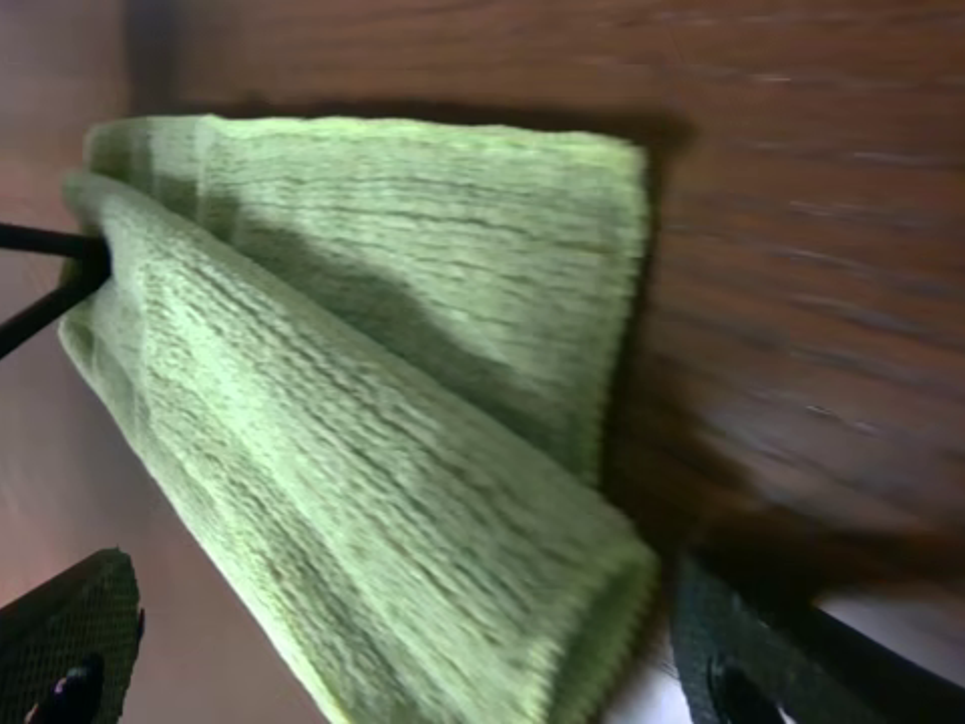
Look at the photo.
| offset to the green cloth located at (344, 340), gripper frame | left: 11 mm, up: 20 mm, forward: 50 mm |
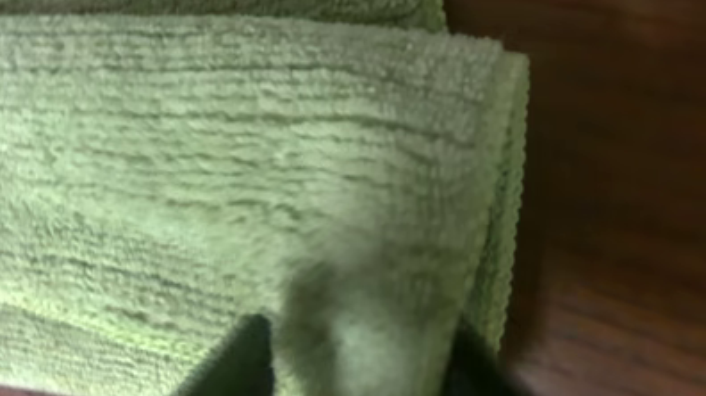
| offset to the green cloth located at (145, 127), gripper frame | left: 38 mm, up: 28 mm, forward: 29 mm |
